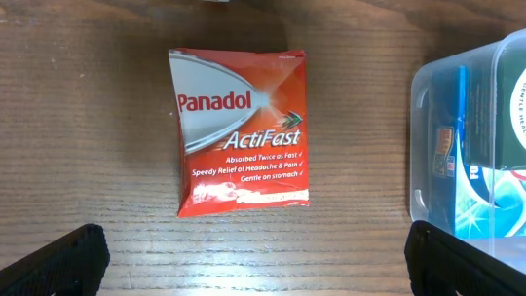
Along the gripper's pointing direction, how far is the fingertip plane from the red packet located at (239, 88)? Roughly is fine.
Roughly 8 cm

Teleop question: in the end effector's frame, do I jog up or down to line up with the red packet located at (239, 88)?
Up

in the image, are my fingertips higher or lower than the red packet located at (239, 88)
Lower

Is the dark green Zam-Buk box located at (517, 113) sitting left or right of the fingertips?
Right

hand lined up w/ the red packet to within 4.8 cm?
Yes

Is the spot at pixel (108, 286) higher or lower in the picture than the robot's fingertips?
Lower

